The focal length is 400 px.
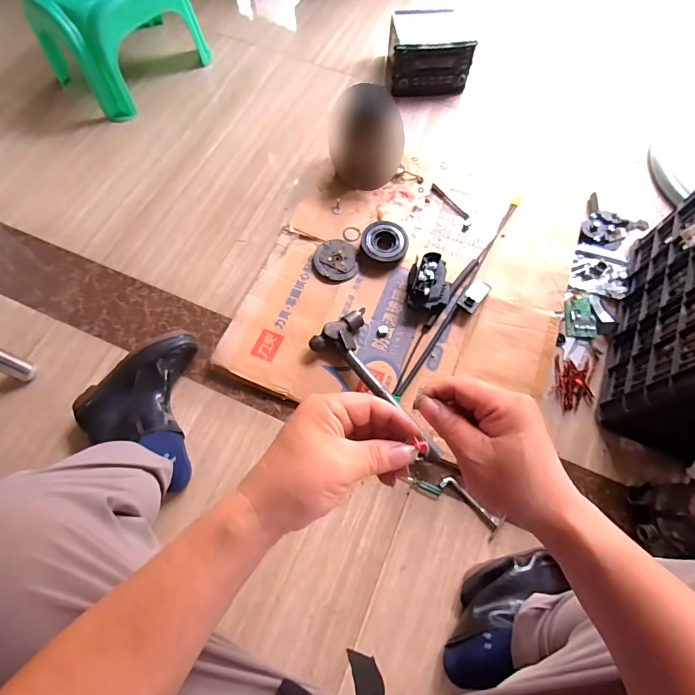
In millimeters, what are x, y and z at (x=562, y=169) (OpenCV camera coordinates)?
(543, -449, 1018)

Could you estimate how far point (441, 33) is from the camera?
3.617 feet

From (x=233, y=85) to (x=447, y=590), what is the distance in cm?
136.5

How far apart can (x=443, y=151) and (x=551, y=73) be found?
431mm

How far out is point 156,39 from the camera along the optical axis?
1244 mm

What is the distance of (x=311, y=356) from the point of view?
0.815 metres

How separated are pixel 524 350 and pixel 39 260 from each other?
1089mm

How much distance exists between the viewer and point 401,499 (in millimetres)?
735

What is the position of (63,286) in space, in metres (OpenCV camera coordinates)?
(-0.636, -0.137, 0.904)

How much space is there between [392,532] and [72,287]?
858 mm

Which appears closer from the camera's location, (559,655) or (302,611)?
(559,655)

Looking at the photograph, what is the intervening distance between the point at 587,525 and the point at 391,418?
0.464ft

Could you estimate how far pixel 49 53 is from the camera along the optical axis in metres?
1.088

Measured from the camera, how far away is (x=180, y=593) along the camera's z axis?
24.5 cm

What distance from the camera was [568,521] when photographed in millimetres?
258

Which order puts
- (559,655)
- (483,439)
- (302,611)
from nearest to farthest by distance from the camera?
(483,439)
(559,655)
(302,611)

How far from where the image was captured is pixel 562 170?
1.015 metres

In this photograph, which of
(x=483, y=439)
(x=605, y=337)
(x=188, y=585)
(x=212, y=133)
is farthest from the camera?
(x=212, y=133)

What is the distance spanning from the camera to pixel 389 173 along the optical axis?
3.327 feet

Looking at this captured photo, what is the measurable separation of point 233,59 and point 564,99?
0.973 metres

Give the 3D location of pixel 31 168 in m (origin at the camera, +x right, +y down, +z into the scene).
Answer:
(-0.817, -0.463, 1.045)

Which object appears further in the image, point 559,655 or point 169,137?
point 169,137

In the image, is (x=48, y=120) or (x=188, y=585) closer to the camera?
(x=188, y=585)
